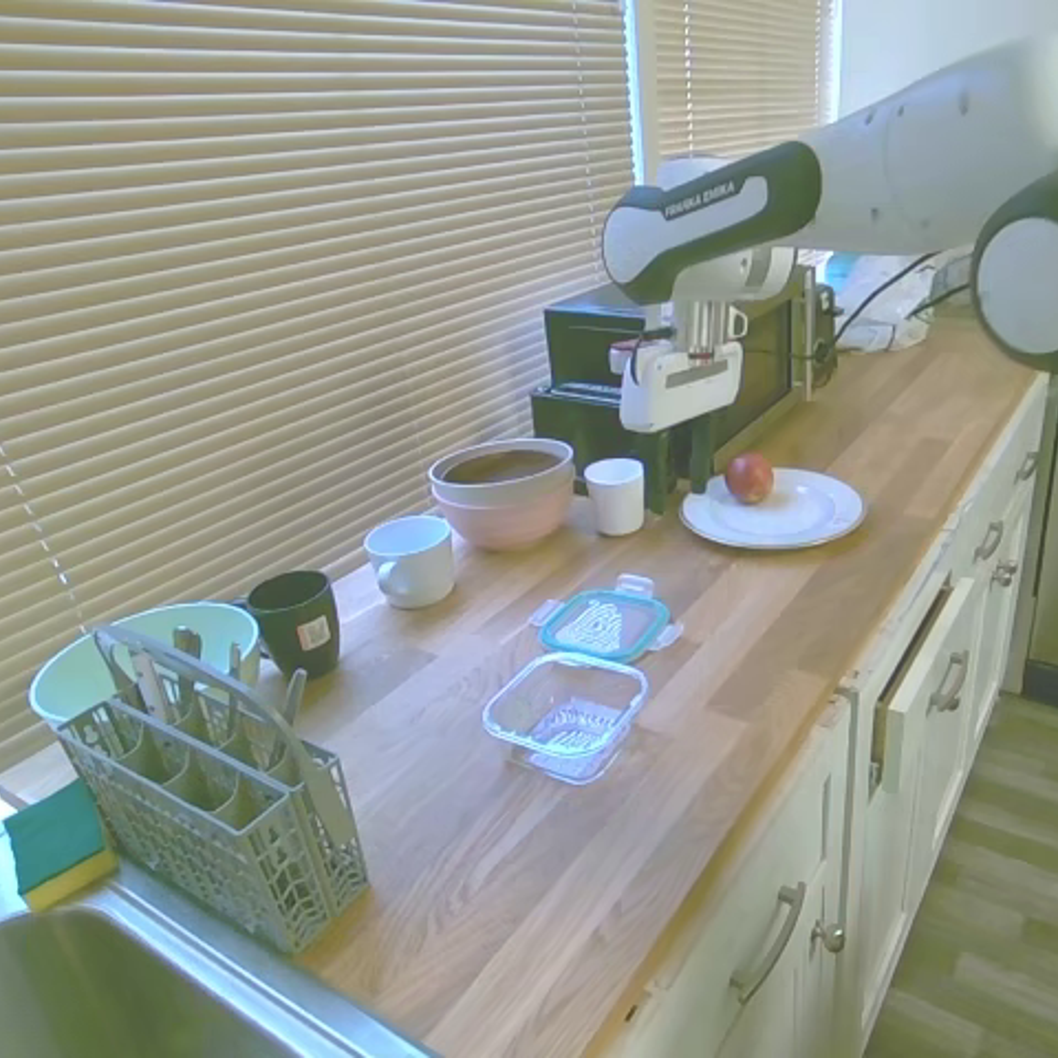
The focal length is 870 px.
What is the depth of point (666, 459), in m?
0.906
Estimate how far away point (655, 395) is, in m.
0.847
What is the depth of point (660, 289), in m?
0.735
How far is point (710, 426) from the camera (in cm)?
97.3
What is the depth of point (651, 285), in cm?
73.1
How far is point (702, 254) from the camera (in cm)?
67.2
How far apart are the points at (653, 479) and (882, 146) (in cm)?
43.4
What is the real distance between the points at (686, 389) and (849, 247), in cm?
30.2
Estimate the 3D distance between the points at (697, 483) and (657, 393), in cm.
17.6
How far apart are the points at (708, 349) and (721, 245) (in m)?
0.242
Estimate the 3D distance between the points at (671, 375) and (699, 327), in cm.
5.5
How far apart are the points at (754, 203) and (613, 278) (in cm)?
17.7
